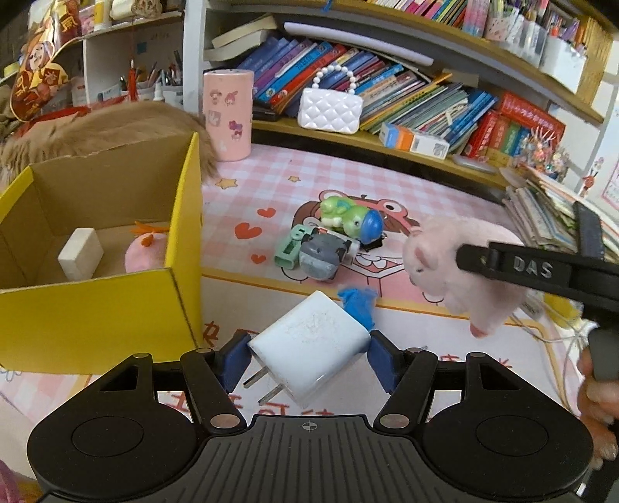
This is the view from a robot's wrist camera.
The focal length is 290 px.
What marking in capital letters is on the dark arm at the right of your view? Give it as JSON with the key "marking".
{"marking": "UMI DAS"}
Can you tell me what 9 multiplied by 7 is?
9 multiplied by 7 is 63.
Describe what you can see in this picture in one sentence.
A black gripper holds a white plug charger with two prongs over a desk with a pink checked mat, small toys and a yellow box, with shelves of books behind.
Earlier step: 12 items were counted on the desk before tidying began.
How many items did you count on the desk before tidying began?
I counted 12 items on the desk before tidying began.
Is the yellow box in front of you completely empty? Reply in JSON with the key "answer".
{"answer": "no"}
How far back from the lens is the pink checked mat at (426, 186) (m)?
0.521
